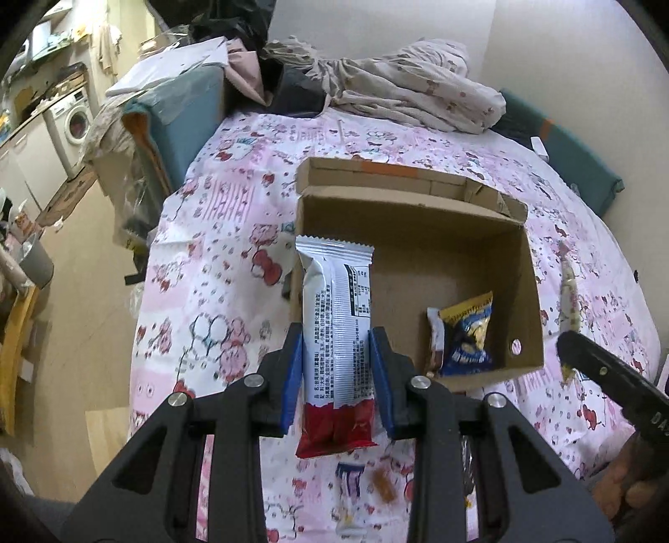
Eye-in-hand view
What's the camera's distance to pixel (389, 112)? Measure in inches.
Roughly 30 in.
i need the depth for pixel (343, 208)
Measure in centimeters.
Roughly 25 cm.
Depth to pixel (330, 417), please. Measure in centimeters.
Estimated at 9 cm.
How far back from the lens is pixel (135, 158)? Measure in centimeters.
It's roughly 47 cm from the lens.
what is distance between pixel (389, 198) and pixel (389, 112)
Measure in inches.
Around 28 in, point to point.
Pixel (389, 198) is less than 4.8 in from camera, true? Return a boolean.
False
